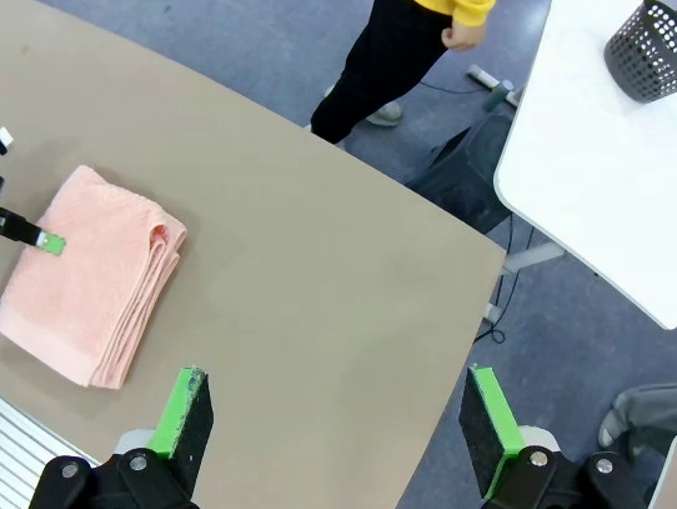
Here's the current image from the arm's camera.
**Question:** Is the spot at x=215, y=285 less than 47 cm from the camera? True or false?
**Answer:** False.

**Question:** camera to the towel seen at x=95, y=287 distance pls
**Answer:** Approx. 54 cm.

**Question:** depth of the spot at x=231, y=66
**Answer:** Approx. 163 cm.

